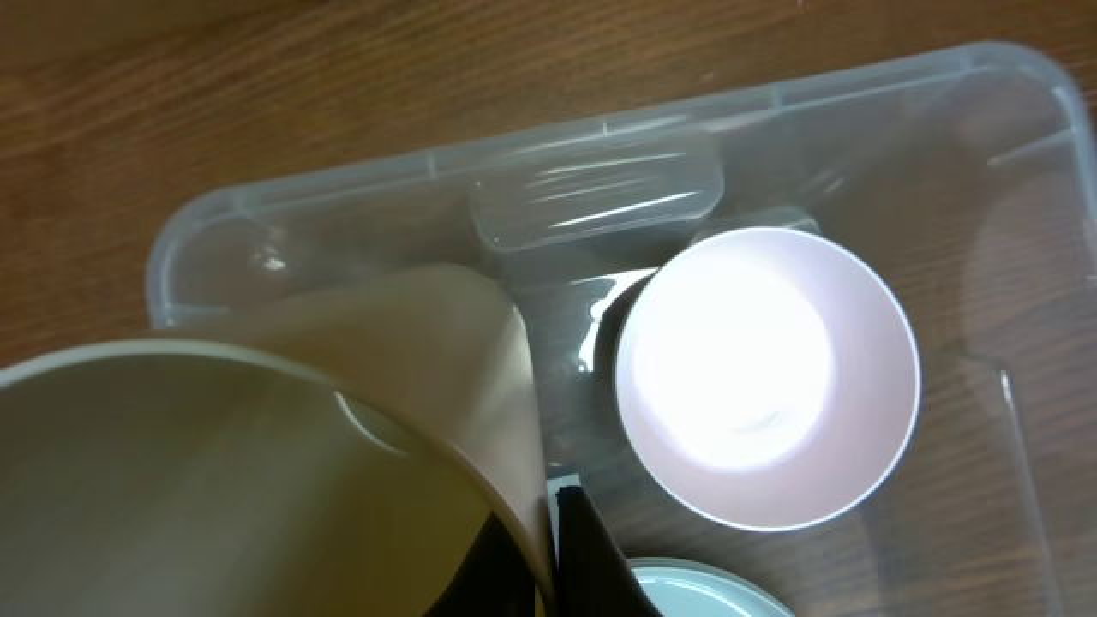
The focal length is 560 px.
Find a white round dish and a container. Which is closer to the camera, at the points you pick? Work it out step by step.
White round dish: pixel (767, 376), depth ≈ 23.0 cm
Container: pixel (965, 537), depth ≈ 28.7 cm
Depths: 23.0 < 28.7
Closer: white round dish
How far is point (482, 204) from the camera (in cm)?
18.0
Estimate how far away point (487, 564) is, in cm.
6.6
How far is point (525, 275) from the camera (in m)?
0.288
